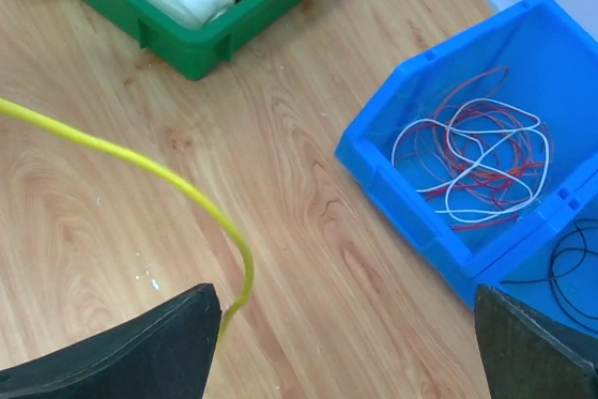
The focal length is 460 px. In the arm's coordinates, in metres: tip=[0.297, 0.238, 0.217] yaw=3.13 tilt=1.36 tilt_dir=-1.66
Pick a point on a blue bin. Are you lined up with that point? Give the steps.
Blue bin: pixel (568, 82)
Going straight down, the gripper lands at: (256, 393)
Offset right in the image ≈ 0.263 m
Offset up in the image ≈ 0.285 m
Image right, in the arm's axes = (cos(yaw), sin(yaw)) = (cos(3.13), sin(3.13)) = (-1.000, 0.012)
Image up, in the arm's axes = (-sin(yaw), cos(yaw)) = (-0.012, -1.000)
Move = offset right × image right + offset up × image up = 0.263 × (-1.000, 0.012) + 0.285 × (-0.012, -1.000) = (-0.266, -0.282) m
Target = tip + move = (0.297, 0.238) + (-0.266, -0.282) = (0.031, -0.044) m
Distance to move = √((-0.266)² + (-0.282)²) = 0.388 m
Lined up (within 0.02 m)? 0.388 ≥ 0.02, so no
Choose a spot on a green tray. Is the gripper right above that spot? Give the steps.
Green tray: pixel (194, 50)
Going straight down, the gripper lands at: (256, 393)
Offset right in the image ≈ -0.077 m
Offset up in the image ≈ 0.248 m
Image right, in the arm's axes = (cos(yaw), sin(yaw)) = (cos(3.13), sin(3.13)) = (-1.000, 0.012)
Image up, in the arm's axes = (-sin(yaw), cos(yaw)) = (-0.012, -1.000)
Move = offset right × image right + offset up × image up = -0.077 × (-1.000, 0.012) + 0.248 × (-0.012, -1.000) = (0.074, -0.249) m
Target = tip + move = (0.297, 0.238) + (0.074, -0.249) = (0.371, -0.011) m
Distance to move = √(0.074² + (-0.249)²) = 0.260 m
Lined up (within 0.02 m)? 0.260 ≥ 0.02, so no
